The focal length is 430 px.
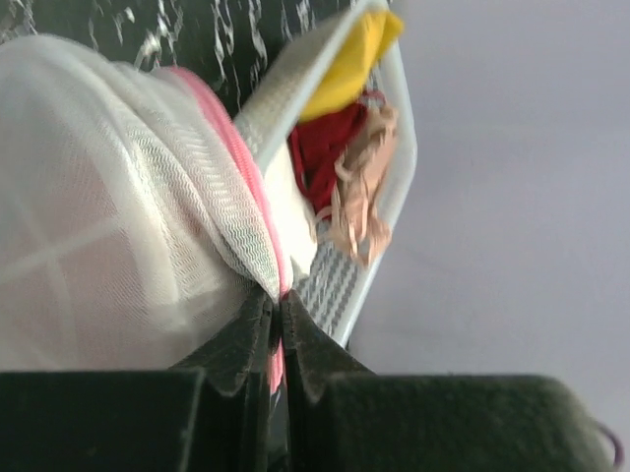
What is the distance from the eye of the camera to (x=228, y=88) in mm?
412

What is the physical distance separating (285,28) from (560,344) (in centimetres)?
59.3

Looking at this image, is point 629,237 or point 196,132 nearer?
point 196,132

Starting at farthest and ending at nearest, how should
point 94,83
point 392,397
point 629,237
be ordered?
point 629,237
point 94,83
point 392,397

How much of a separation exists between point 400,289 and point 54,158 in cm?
70.8

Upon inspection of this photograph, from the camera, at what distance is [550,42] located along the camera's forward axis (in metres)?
0.637

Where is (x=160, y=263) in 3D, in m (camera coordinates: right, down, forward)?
(-0.045, 0.008, 0.120)

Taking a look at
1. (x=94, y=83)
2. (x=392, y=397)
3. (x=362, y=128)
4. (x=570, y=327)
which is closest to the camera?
(x=392, y=397)

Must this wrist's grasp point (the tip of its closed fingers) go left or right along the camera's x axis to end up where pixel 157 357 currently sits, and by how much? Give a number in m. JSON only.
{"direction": "left", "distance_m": 0.034}

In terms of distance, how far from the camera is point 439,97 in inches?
28.39

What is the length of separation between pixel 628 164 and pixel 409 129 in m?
0.312

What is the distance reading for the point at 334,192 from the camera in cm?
46.6

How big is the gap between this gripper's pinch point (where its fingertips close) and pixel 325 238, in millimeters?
333

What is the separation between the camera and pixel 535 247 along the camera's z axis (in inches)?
26.26

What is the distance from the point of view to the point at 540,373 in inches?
26.64

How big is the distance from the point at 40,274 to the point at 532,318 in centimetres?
69.8

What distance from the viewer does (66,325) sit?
0.440ft

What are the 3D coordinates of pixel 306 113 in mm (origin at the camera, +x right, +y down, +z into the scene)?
(-9, -120, 419)

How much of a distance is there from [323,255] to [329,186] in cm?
9.0

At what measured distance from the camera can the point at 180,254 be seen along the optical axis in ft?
0.401

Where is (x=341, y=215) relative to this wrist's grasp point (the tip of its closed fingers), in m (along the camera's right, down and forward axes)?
(0.041, -0.041, 0.313)

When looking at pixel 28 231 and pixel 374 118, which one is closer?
pixel 28 231

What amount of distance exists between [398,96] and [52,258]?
1.525 feet

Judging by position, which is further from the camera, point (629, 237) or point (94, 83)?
point (629, 237)

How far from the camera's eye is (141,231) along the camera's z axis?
0.118 m

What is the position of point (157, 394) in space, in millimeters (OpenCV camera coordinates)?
(-12, 12, 31)

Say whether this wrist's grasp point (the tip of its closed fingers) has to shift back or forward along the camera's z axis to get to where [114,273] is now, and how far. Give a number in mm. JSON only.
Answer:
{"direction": "back", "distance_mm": 25}
